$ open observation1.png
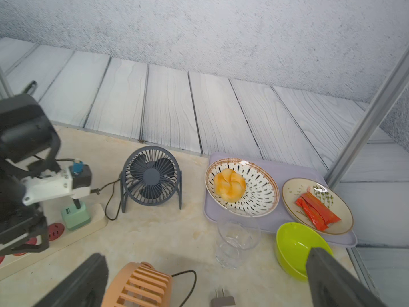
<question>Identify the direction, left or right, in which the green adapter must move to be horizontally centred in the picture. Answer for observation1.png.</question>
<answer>Right</answer>
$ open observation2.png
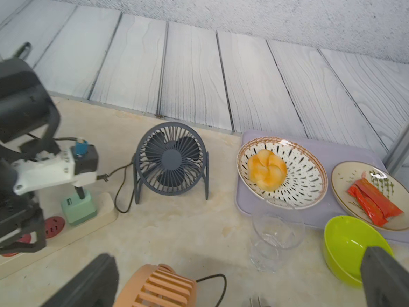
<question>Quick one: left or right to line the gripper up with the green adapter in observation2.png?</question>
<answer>Left</answer>
